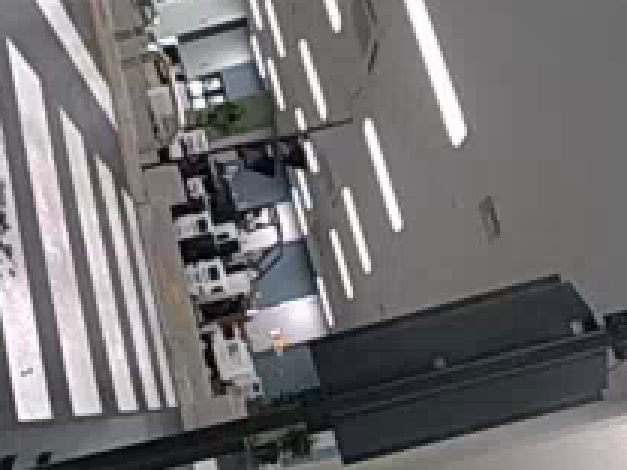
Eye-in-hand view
How much distance separates the camera from pixel (x=37, y=221)?
A. 3.3 m B. 1.4 m C. 2.2 m D. 0.9 m
Answer:
A
Which one is more in the foreground, pixel (x=284, y=335) or pixel (x=88, y=341)?
A. pixel (x=88, y=341) B. pixel (x=284, y=335)
Answer:
A
What's the difference between how far pixel (x=185, y=106) is and how far pixel (x=423, y=423) is from the camera?
A. 5.6 m B. 2.8 m
Answer:
A
Next, the distance between pixel (x=185, y=106) and pixel (x=284, y=335).
A. 0.7 m B. 3.1 m C. 1.1 m D. 1.9 m
Answer:
B
